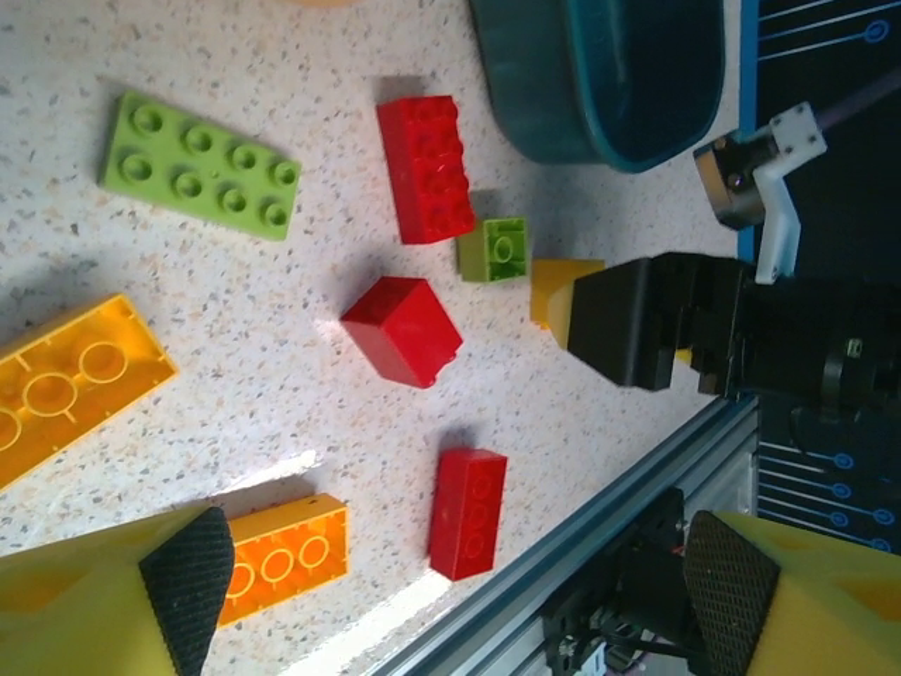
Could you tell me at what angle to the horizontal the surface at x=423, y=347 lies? 0 deg
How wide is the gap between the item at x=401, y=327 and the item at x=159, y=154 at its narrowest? 0.044 m
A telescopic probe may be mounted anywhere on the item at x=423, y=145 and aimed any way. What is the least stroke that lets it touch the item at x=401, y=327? 0.019 m
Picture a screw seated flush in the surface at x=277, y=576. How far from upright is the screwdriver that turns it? 1 deg
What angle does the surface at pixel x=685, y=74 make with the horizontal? 85 deg
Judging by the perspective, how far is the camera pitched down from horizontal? 47 deg
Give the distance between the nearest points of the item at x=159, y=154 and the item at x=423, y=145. 0.051 m
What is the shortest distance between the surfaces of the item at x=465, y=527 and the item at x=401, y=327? 0.058 m
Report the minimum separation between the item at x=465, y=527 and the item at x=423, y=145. 0.109 m
